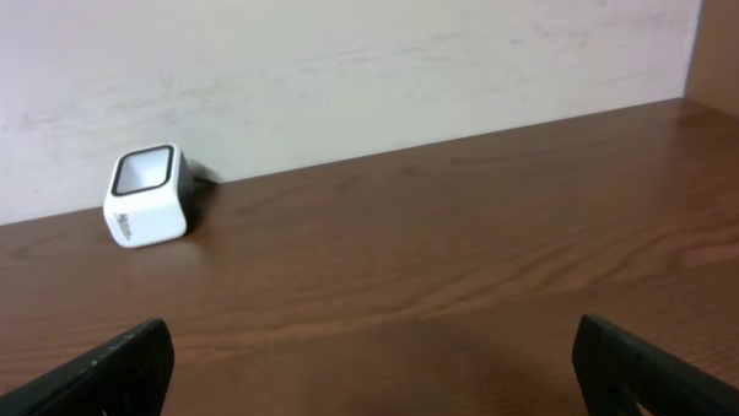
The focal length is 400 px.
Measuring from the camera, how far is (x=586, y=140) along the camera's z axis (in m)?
0.543

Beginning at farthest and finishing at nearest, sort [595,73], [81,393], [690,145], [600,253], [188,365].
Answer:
1. [595,73]
2. [690,145]
3. [600,253]
4. [188,365]
5. [81,393]

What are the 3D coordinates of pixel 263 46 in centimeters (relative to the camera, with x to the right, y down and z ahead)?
(-14.2, -21.7, 53.3)

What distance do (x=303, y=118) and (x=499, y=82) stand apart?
0.294 meters

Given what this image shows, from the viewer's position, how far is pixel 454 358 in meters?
0.279

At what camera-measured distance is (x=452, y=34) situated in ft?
1.813

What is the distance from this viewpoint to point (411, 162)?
571 millimetres

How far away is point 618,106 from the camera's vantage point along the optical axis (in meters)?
0.635

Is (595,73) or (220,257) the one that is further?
(595,73)

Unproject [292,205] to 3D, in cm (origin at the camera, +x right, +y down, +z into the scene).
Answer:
(-10.0, -0.3, 51.9)

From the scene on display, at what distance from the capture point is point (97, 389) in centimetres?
6.8

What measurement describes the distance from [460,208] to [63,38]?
1.773 ft

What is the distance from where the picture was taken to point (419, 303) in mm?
331

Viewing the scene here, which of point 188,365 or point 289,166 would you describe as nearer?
point 188,365

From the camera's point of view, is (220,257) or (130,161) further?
(130,161)

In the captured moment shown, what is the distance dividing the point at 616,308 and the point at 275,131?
1.570ft

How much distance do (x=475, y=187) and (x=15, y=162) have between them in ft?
2.131

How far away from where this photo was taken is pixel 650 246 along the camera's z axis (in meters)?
0.345

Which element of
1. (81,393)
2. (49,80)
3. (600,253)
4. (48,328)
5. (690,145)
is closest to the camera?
(81,393)

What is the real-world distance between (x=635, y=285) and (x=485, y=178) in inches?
8.66

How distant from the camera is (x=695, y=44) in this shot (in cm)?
58.8

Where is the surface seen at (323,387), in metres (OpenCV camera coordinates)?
(-0.032, 0.125, 0.277)

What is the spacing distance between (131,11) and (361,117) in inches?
12.74
